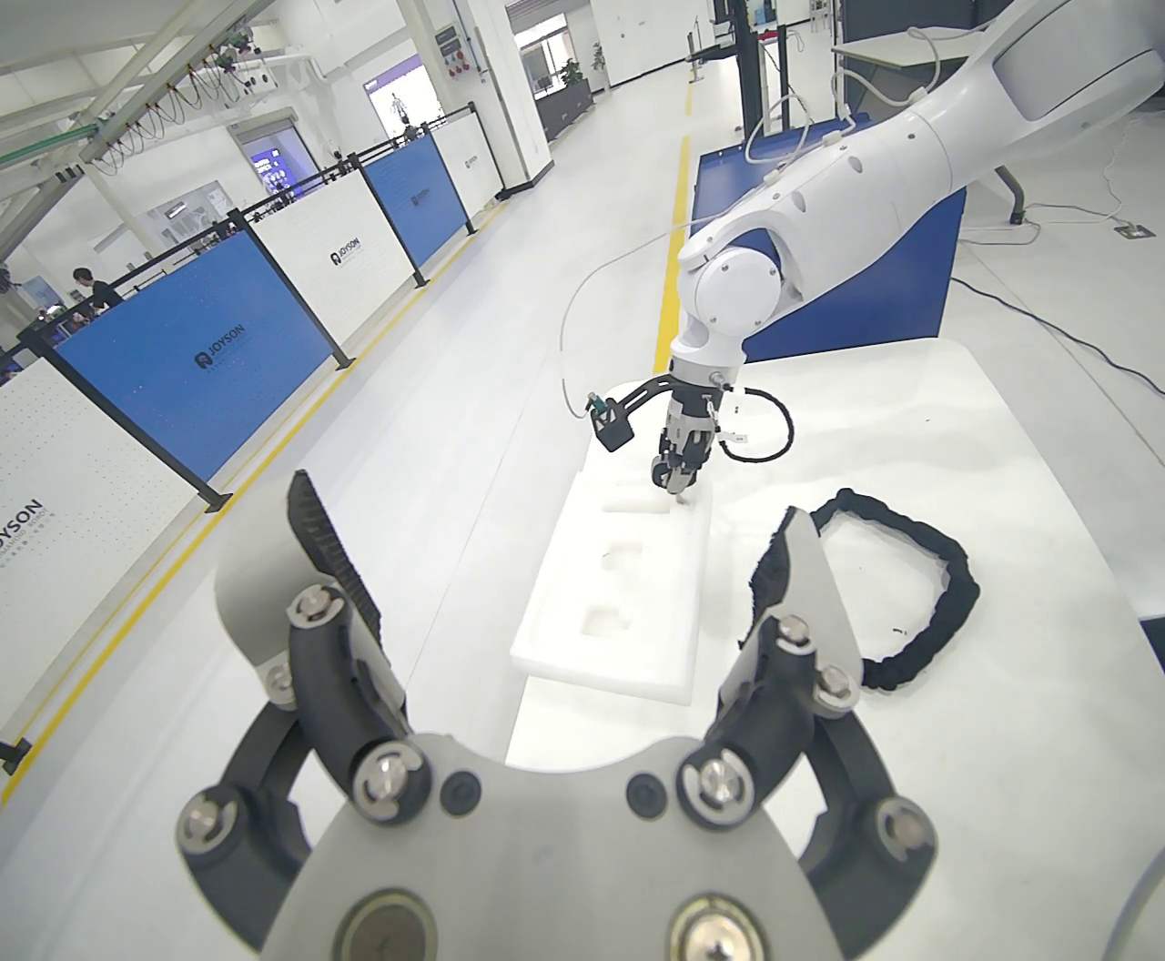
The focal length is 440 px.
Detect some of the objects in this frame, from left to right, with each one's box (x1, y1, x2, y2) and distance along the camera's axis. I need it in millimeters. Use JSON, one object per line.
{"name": "blue partition panel", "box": [57, 234, 330, 480], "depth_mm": 2637}
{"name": "white partition panel", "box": [254, 174, 413, 344], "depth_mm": 3394}
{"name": "blue partition panel", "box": [366, 137, 466, 267], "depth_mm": 4185}
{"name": "white partition panel", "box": [433, 113, 503, 217], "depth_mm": 4880}
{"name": "white foam tray", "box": [511, 471, 713, 704], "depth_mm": 512}
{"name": "blue partition panel", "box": [693, 120, 966, 361], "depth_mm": 701}

